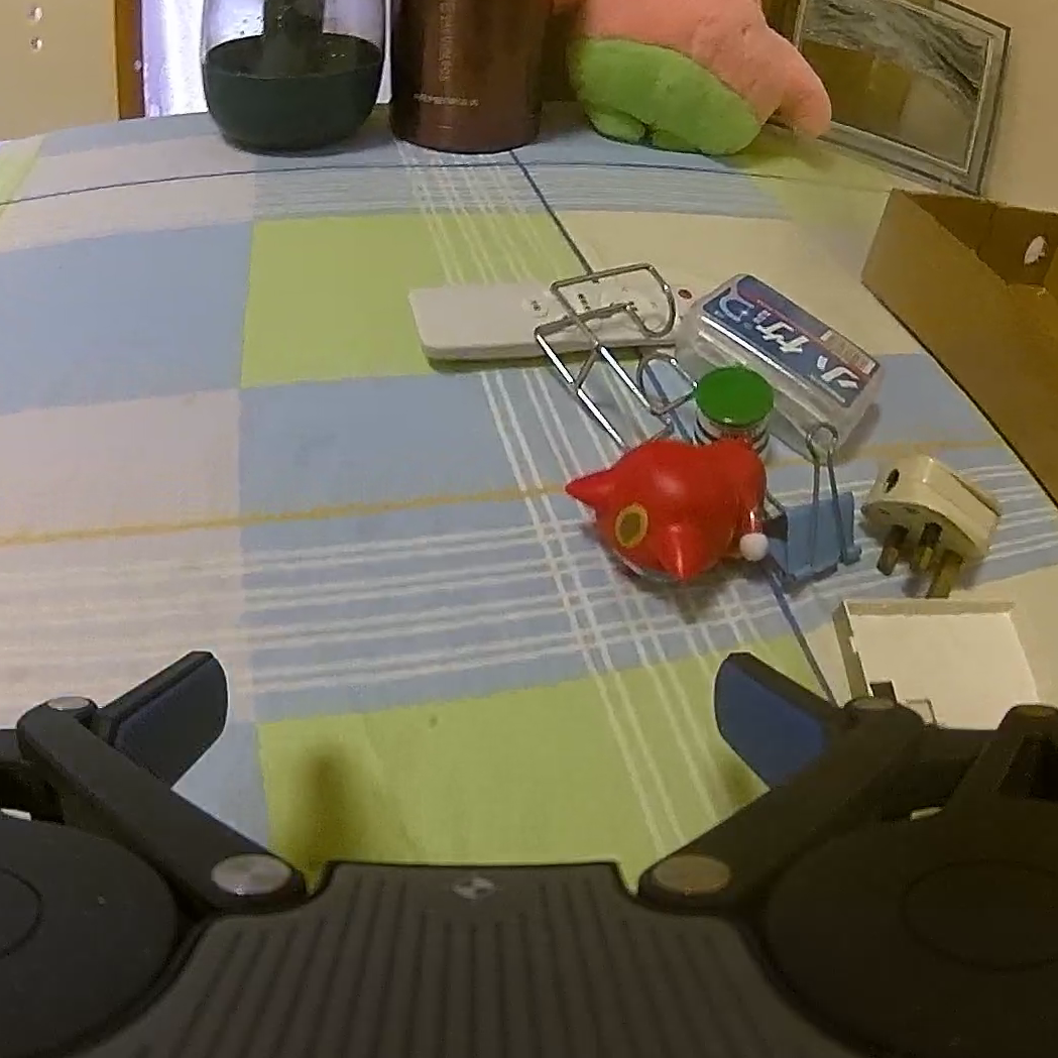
Q1. vertically in the picture, does the Patrick plush go down or up to reach the white plug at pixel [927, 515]?
A1. Down

Q2. Does the white plug have to move farther from or closer to the camera to get to the Patrick plush?
A2. Farther

Q3. Is the red toy to the left or right of the white plug in the image?
A3. Left

Q4. How far should the Patrick plush at pixel [675, 55] move left/right, up/down and forward/back, in the camera's frame, to reach where the cardboard box at pixel [994, 298] is? [mm]
A4. 120 millimeters to the right, then 196 millimeters down, then 141 millimeters back

Q5. Does the red toy need to move down or up in the image so that it reaches the cardboard box at pixel [994, 298]?
A5. Up

Q6. width of the red toy more than 65 millimeters? Answer yes or no.
A6. No

